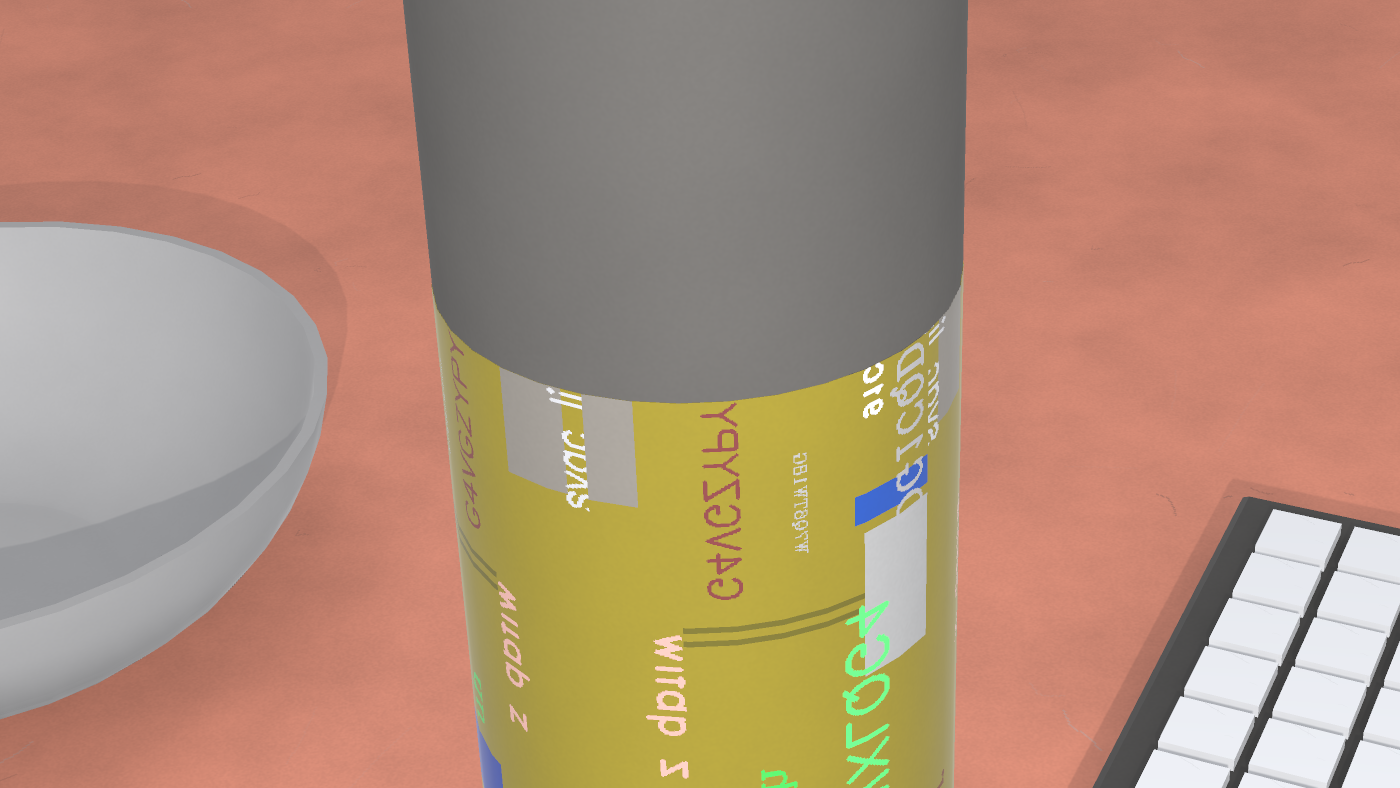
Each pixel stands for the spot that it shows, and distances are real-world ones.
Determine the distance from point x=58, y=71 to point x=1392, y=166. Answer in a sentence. It's about 44.0cm.
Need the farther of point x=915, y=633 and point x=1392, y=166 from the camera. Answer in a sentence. Point x=1392, y=166 is farther.
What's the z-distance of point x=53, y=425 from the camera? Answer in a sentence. I'd say 67.2cm.
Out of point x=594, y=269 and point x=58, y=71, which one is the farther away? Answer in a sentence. That's point x=58, y=71.
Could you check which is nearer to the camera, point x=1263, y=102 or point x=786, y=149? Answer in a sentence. It looks like point x=786, y=149 is nearer.
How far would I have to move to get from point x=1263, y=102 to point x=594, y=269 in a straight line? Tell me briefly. Approximately 49.4cm.
